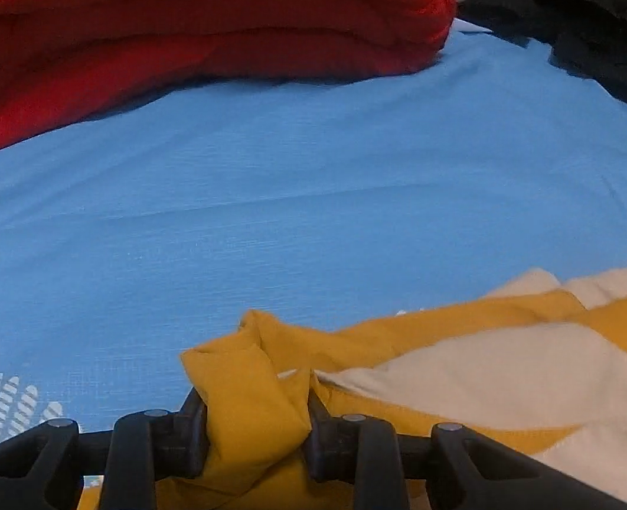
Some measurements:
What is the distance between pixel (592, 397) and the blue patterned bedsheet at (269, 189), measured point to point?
27.4 cm
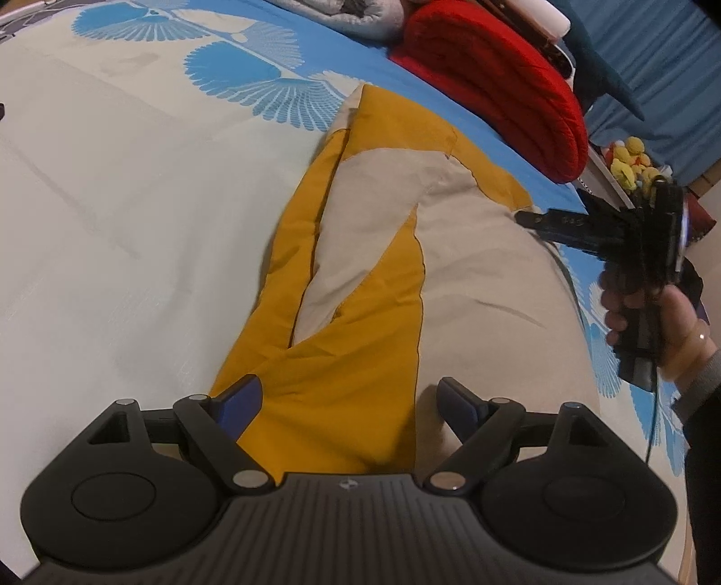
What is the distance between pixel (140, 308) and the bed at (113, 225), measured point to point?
6.8 cm
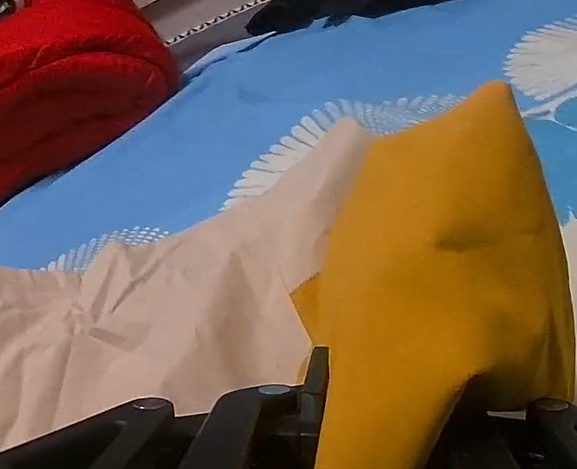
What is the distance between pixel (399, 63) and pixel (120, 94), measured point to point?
40.9 cm
